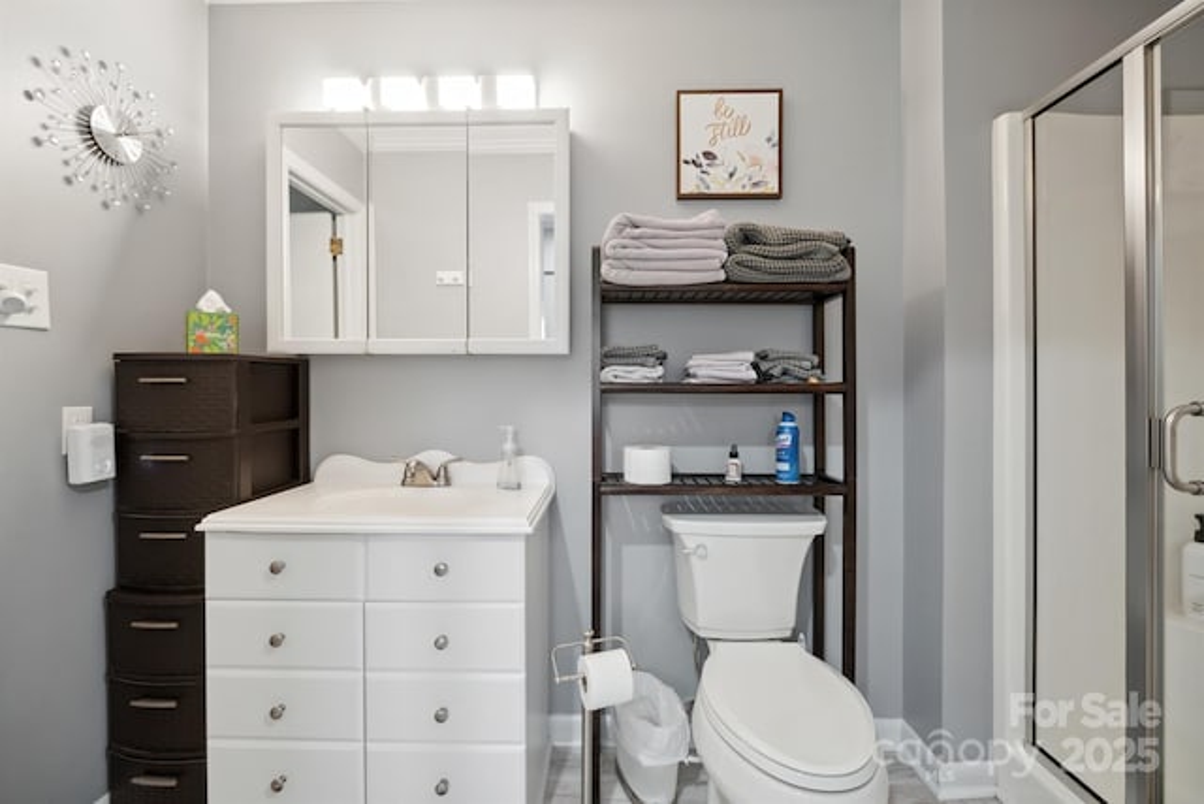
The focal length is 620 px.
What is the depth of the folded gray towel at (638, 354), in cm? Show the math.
Edge pixels: (601, 356), (667, 355)
Actual span ≈ 19.6 cm
Span in pixels = sqrt((667 - 601)^2 + (356 - 355)^2) = 66 px
Depth = focal length * actual span / span in pixels = 620 * 19.6 / 66 = 184.1 cm
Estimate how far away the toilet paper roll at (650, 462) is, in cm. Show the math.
Edge pixels: (622, 465), (671, 465)
Actual span ≈ 14.4 cm
Span in pixels = 671 - 622 = 49 px
Depth = focal length * actual span / span in pixels = 620 * 14.4 / 49 = 182.2 cm
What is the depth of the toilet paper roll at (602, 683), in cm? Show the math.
Edge pixels: (607, 649), (606, 708)
Actual span ≈ 11.6 cm
Span in pixels = sqrt((607 - 606)^2 + (708 - 649)^2) = 59 px
Depth = focal length * actual span / span in pixels = 620 * 11.6 / 59 = 121.9 cm
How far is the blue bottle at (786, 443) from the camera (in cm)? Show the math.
Edge pixels: (787, 411), (787, 484)
Actual span ≈ 21.6 cm
Span in pixels = 484 - 411 = 73 px
Depth = focal length * actual span / span in pixels = 620 * 21.6 / 73 = 183.5 cm
